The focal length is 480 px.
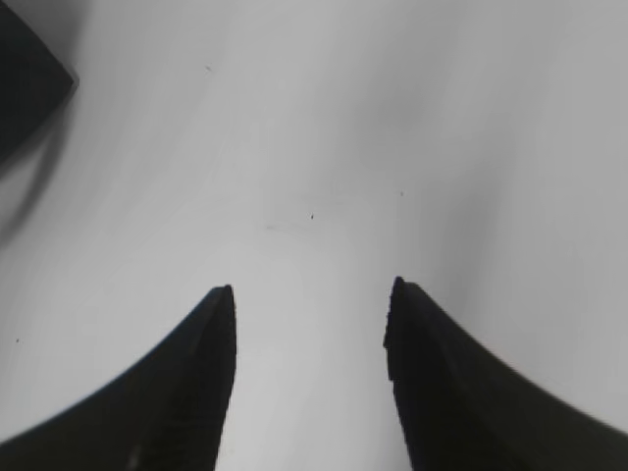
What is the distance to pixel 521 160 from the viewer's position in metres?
0.358

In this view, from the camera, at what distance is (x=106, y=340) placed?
0.346m

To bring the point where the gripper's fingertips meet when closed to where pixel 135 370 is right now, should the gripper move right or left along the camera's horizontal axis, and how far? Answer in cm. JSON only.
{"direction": "left", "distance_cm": 2.9}

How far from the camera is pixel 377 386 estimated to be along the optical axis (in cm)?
34.7

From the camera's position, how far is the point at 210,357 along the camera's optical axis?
0.094m

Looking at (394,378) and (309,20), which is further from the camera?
(309,20)

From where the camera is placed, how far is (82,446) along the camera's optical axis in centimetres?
6.0

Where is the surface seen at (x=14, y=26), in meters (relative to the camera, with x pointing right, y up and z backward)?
(-0.197, 0.124, -0.315)

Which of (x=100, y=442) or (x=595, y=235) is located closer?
(x=100, y=442)

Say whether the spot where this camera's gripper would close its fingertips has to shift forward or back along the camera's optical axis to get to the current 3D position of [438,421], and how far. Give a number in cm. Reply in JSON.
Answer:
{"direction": "back", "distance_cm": 3.5}

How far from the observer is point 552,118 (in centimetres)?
36.0

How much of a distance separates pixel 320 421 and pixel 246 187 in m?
0.176

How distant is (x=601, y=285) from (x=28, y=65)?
426 mm

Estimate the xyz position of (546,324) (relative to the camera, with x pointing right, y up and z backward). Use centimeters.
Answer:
(16.6, -7.7, -35.2)

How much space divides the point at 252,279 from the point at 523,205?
206 mm

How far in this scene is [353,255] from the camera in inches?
13.87

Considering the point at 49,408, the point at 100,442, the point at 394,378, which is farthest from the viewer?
the point at 49,408

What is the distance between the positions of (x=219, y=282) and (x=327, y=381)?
0.106 meters

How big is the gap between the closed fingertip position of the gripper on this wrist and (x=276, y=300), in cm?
23.3

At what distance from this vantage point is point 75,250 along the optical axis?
0.348m

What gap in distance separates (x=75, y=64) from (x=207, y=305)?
12.67 inches

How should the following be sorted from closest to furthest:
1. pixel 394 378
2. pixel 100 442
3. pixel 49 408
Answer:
pixel 100 442 < pixel 394 378 < pixel 49 408

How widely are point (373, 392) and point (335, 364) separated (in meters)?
0.034

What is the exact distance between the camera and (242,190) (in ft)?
1.159

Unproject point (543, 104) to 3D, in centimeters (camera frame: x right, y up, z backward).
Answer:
(16.9, 8.4, -36.1)

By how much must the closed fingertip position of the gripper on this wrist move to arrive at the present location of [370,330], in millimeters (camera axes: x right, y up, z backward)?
(40, -56, -228)

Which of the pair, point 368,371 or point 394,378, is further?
point 368,371
